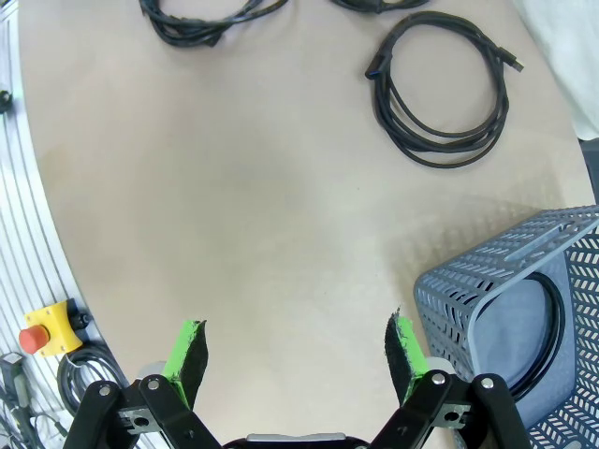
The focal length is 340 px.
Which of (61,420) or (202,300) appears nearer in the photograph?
(202,300)

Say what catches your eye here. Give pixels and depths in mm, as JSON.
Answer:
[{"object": "emergency stop button", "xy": [40, 338], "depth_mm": 360}]

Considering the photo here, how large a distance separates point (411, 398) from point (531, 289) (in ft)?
1.07

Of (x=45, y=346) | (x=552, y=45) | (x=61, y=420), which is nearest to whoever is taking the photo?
(x=552, y=45)

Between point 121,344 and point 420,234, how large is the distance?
12.56 inches

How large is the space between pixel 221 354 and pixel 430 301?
7.84 inches

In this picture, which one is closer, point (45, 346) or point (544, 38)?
point (544, 38)

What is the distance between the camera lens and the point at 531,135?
1.009 feet

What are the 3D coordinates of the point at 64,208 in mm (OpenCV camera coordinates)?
(-243, -24, 290)

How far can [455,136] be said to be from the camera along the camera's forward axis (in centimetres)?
29.0

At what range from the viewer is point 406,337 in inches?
4.41

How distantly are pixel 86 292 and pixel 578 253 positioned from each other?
1.754 ft

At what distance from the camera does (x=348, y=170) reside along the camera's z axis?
0.30 meters

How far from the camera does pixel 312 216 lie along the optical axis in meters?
0.30

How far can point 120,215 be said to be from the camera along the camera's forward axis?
294 mm

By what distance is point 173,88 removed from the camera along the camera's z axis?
290mm

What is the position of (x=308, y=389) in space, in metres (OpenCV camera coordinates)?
(0.009, 0.158, 0.312)

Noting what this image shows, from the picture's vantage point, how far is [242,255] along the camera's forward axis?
0.30 m
